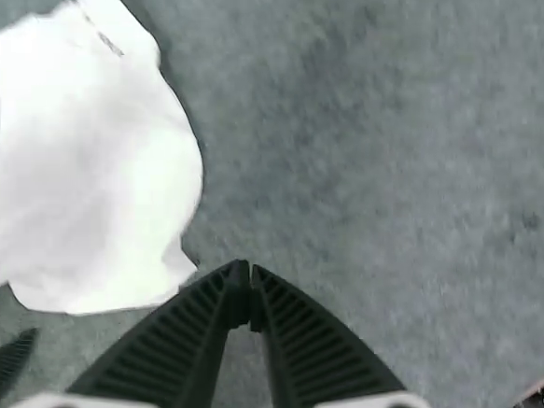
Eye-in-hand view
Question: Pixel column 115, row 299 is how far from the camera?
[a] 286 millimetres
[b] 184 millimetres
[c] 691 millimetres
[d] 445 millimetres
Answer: a

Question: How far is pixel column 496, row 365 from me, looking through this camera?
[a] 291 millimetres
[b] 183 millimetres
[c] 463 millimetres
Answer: a

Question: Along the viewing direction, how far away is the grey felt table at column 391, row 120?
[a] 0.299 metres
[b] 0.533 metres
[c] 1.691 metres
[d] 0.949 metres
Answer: a

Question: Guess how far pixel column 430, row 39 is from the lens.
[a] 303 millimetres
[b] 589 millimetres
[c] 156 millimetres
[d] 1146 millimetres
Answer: a

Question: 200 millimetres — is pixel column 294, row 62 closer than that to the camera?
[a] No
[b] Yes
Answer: a

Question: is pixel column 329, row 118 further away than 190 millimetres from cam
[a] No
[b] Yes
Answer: b

